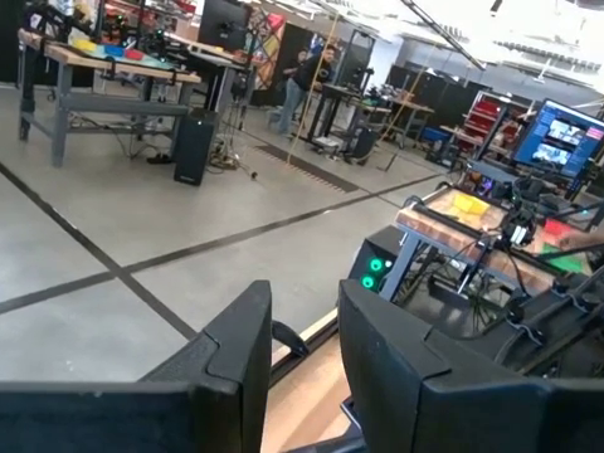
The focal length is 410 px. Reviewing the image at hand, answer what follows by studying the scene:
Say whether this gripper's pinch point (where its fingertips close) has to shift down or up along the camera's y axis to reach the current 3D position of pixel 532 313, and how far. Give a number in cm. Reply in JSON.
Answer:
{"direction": "down", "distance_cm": 5.4}

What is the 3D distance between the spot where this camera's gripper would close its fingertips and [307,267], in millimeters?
2803

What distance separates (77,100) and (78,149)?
652 mm

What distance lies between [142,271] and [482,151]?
2.42 meters

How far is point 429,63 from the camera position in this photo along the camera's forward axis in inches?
217.80

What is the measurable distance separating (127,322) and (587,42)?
5181 mm

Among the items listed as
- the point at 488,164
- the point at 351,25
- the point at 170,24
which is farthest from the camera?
the point at 351,25

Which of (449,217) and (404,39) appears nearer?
(449,217)

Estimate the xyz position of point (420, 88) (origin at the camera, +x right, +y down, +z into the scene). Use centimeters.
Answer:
(161.6, -188.8, 572.8)

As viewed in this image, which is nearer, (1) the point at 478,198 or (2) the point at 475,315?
(1) the point at 478,198

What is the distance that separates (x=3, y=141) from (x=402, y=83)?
4.72 metres

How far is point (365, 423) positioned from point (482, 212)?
84.24 inches

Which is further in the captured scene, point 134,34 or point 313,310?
point 134,34

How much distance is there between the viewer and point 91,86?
146.87 inches

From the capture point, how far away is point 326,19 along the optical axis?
5.17m

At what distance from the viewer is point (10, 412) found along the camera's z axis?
0.03 meters

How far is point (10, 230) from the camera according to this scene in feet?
7.04

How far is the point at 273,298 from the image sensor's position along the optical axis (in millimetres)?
2396

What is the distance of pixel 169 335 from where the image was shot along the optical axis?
1839 mm

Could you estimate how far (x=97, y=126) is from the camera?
324.6 centimetres

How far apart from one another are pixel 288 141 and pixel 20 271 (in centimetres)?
434.9

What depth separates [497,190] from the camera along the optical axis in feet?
7.93

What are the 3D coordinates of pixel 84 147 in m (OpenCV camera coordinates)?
(-1.960, -0.710, 3.527)

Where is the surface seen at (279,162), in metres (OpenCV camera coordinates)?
(-0.283, -0.784, 5.049)

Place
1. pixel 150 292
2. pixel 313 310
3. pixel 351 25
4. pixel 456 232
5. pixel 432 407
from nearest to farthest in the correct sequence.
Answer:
pixel 432 407
pixel 456 232
pixel 150 292
pixel 313 310
pixel 351 25

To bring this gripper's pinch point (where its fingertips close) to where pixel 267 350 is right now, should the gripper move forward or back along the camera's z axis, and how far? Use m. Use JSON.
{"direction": "back", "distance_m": 0.023}

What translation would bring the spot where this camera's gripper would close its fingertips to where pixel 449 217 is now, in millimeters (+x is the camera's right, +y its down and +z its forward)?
(621, -59, 1670)
